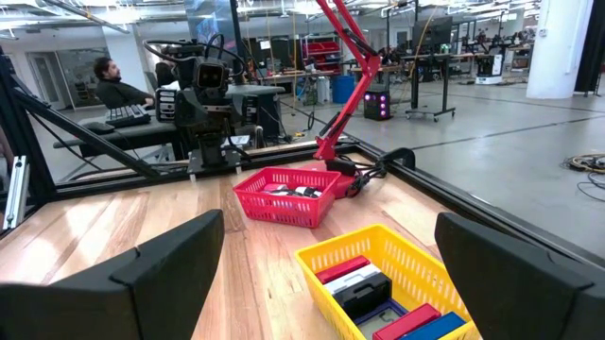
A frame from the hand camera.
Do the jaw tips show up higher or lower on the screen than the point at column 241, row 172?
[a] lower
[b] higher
[a] lower
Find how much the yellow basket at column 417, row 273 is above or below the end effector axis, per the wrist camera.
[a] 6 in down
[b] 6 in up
[a] 6 in down
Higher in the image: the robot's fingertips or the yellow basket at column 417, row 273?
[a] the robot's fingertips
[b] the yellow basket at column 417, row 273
[a] the robot's fingertips
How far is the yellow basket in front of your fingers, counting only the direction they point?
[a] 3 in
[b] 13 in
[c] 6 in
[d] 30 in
[c] 6 in
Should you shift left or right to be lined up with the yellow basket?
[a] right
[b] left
[a] right
